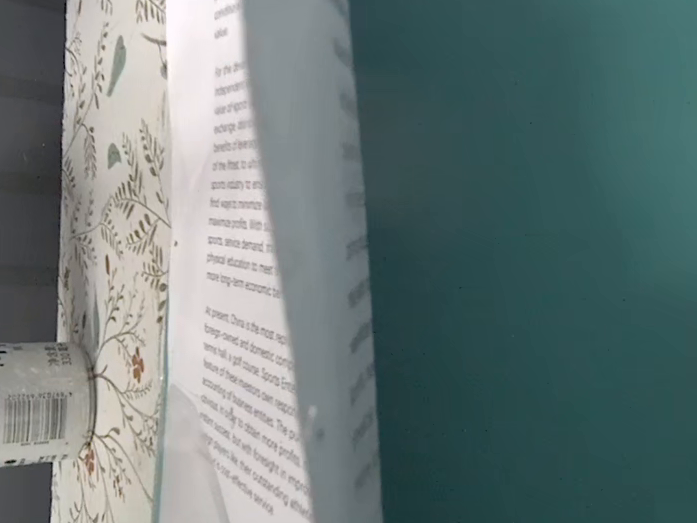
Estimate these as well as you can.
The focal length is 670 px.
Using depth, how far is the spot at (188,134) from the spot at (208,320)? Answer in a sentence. A string stretched from the spot at (188,134) to the spot at (208,320) would measure 6.4 centimetres.
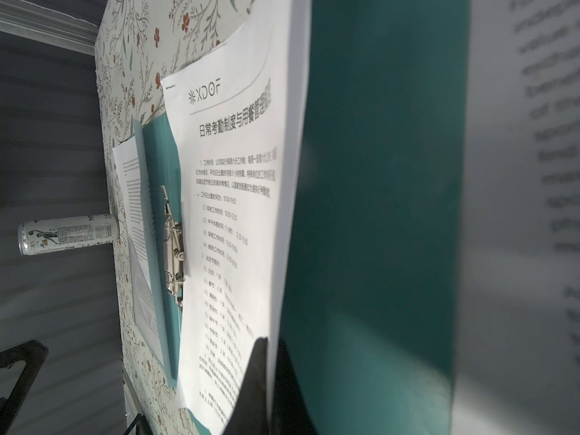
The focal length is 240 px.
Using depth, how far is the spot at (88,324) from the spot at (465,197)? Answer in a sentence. A string stretched from the spot at (88,324) to the spot at (465,197) would measure 77.3 centimetres.
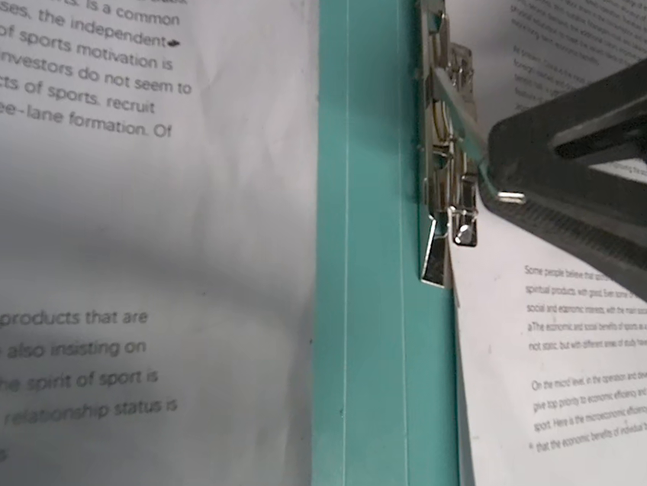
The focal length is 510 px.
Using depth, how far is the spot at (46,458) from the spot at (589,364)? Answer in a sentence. A string stretched from the spot at (46,458) to the spot at (589,364) would measure 18.2 centimetres.
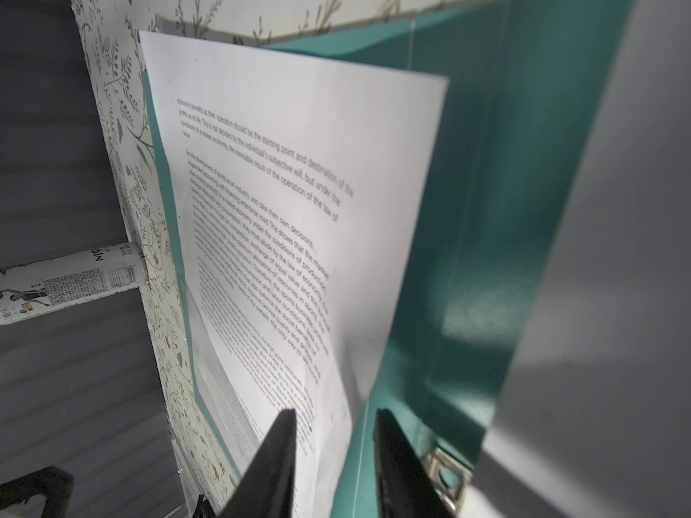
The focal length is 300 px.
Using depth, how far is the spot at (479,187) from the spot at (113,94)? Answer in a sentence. A string stretched from the spot at (479,187) to the spot at (113,94) would measure 37.9 centimetres.
